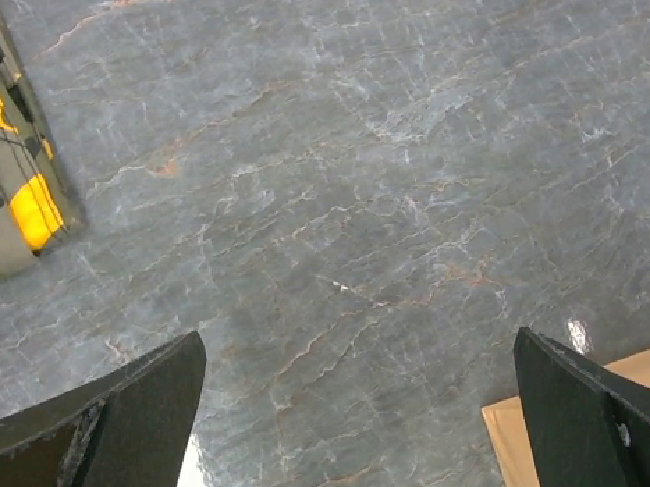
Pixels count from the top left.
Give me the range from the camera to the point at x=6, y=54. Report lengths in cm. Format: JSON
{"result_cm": 42.2}

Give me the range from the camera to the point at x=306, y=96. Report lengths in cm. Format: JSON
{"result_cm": 46.0}

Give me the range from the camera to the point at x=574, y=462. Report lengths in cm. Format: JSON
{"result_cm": 10.3}

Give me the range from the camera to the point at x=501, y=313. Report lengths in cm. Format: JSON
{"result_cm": 42.8}

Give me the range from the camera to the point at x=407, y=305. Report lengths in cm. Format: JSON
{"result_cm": 42.1}

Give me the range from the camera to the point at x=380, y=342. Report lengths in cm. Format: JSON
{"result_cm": 41.0}

